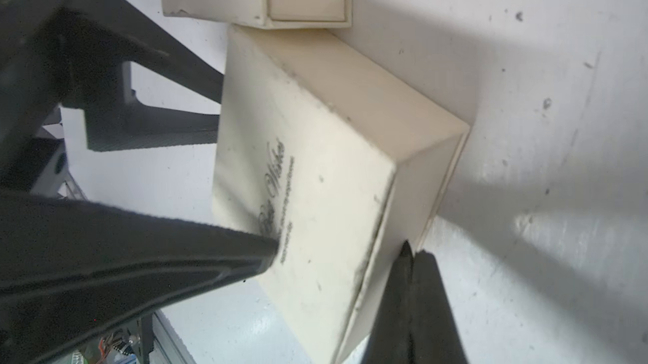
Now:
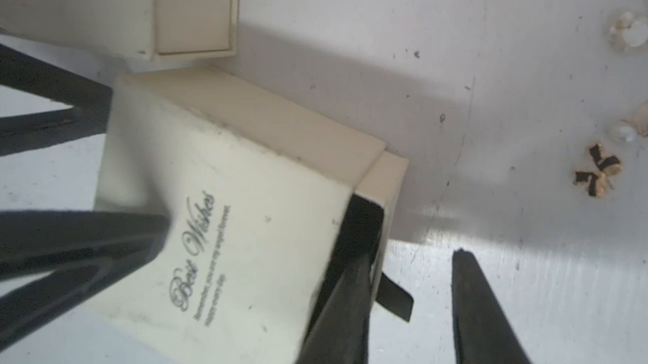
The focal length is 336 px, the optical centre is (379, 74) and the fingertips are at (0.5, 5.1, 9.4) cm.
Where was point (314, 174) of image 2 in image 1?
[359, 138]
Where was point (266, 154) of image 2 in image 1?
[320, 109]
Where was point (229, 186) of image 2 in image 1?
[294, 137]
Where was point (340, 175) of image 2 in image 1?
[387, 147]
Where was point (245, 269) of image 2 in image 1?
[305, 223]
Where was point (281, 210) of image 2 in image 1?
[331, 172]
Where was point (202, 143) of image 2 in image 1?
[276, 91]
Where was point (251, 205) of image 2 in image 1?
[309, 161]
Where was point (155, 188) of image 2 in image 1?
[249, 135]
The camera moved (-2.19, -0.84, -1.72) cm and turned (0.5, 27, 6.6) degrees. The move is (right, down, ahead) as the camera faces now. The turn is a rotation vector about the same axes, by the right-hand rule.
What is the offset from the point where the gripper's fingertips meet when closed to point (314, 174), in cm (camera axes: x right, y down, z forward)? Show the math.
In image 1: (359, 138)
Lens distortion: small
Without the rotation = (359, 138) rotated by (-0.5, -27, -6.6) degrees = (192, 163)
Disparity in x = 192 − 314 = -122 px
Pixels from centre = 192 − 379 = -187 px
Depth = (focal length × move right − pixels from centre × move ahead) ÷ disparity = (336 × (-2.19) − (-187) × (-1.72)) ÷ (-122) = (-735.84 − 321.64) ÷ (-122) = -1057.48 ÷ (-122) = 8.7 cm
Right of the camera ≈ -1.7 cm
Down from the camera ≈ 2.4 cm
From the fingertips = (right, down, depth) − fingertips = (-1.7, 2.4, 8.7) − (0.5, 5.1, 9.4) = (-2.2, -2.7, -0.7) cm
Is that point where the fingertips would close? no
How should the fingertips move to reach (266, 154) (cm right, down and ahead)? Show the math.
In image 1: (320, 109)
Lens distortion: small
Without the rotation = (320, 109) rotated by (-0.5, -27, -6.6) degrees = (133, 139)
Disparity in x = 133 − 266 = -133 px
Pixels from centre = 133 − 379 = -246 px
Depth = (focal length × move right − pixels from centre × move ahead) ÷ disparity = (336 × (-2.19) − (-246) × (-1.72)) ÷ (-133) = (-735.84 − 423.12) ÷ (-133) = -1158.96 ÷ (-133) = 8.7 cm
Right of the camera ≈ -3.0 cm
Down from the camera ≈ 1.9 cm
From the fingertips = (right, down, depth) − fingertips = (-3.0, 1.9, 8.7) − (0.5, 5.1, 9.4) = (-3.5, -3.2, -0.7) cm
Is that point where the fingertips would close? no
